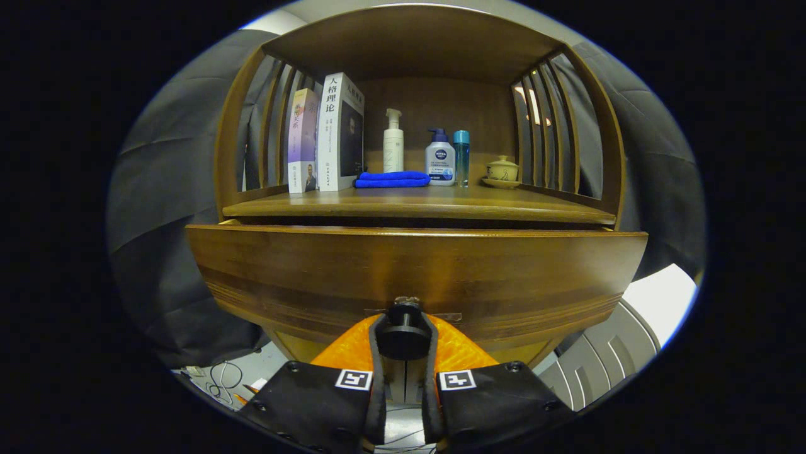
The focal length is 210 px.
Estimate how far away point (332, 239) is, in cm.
13.1
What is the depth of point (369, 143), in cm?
47.5
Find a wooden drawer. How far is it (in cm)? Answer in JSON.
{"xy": [415, 271], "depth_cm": 13.7}
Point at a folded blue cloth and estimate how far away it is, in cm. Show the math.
Position in the image: (391, 180)
Edge pixels: (355, 180), (430, 178)
Span in pixels = √((430 - 355)² + (180 - 178)²) = 75 px
Physical span ≈ 13.4 cm
Depth = focal length × physical span / span in pixels = 210 × 13.4 / 75 = 37.5 cm
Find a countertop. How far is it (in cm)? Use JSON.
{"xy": [415, 203], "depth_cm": 18.9}
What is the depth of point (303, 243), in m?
0.13
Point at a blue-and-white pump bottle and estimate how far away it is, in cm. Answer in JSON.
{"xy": [440, 159], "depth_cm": 37.5}
